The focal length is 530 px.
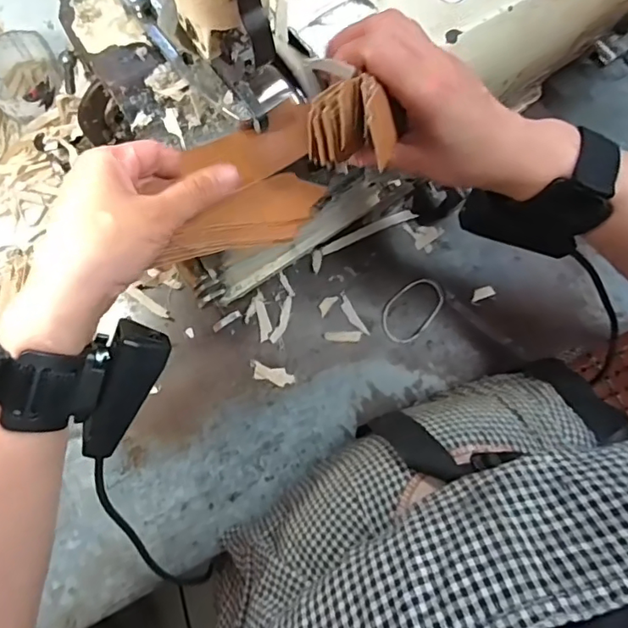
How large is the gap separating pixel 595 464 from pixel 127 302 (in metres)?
0.341

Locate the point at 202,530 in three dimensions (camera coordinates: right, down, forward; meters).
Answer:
(-0.087, 0.160, 0.420)

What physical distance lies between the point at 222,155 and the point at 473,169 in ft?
0.484

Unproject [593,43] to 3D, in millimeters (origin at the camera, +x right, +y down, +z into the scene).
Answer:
(227, -224, 435)

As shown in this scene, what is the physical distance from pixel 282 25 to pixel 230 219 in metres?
0.150

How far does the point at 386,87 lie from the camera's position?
11.14 inches

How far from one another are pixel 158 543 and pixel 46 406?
220 millimetres

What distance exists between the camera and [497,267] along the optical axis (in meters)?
0.470

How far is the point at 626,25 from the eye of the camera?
44.8 centimetres

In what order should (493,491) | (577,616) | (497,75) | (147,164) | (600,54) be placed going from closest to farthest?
(577,616)
(493,491)
(147,164)
(497,75)
(600,54)

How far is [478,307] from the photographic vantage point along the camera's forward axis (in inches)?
18.55

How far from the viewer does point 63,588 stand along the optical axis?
40.1 centimetres

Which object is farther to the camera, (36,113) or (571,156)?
(36,113)

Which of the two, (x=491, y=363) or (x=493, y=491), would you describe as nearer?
(x=493, y=491)

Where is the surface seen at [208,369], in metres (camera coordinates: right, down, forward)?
(-0.088, 0.042, 0.437)

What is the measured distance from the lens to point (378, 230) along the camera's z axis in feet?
1.525

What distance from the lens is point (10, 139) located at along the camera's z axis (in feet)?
1.443

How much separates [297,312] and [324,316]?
2.2 cm

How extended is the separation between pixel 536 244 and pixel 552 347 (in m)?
0.133

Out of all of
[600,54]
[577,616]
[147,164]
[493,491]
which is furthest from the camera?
[600,54]

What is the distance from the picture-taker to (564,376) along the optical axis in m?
0.380

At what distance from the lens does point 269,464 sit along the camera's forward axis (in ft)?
1.424

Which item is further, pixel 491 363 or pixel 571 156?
pixel 491 363
